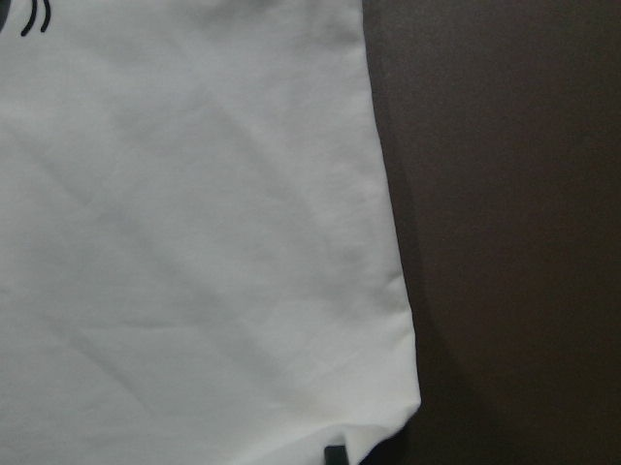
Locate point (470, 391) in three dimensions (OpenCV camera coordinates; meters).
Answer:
(0.068, 0.069, 0.193)

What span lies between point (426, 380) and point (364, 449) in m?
0.04

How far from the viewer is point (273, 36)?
0.21 m

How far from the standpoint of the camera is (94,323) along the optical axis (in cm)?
21.0

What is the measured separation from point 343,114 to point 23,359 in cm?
19.0

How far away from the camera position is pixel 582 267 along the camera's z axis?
19.3 centimetres

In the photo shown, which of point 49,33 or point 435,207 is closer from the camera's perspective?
point 435,207

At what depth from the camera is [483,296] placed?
0.20m

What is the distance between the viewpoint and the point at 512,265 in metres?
0.20

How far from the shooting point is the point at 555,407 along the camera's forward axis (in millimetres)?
190

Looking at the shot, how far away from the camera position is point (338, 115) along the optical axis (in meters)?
0.21

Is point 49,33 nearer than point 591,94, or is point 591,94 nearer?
point 591,94

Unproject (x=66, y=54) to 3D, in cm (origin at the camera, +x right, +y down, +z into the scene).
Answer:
(-12.2, -8.8, 22.2)

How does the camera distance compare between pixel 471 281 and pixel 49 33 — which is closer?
pixel 471 281

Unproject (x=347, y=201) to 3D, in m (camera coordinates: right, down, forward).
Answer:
(0.016, -0.013, 0.204)

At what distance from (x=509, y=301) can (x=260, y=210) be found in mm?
117

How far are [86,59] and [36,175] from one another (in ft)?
0.20

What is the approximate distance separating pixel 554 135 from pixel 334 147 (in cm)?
9.7

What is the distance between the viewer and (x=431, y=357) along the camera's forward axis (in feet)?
0.64

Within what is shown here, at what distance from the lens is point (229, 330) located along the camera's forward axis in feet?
0.67

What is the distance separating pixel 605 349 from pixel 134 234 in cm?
21.5
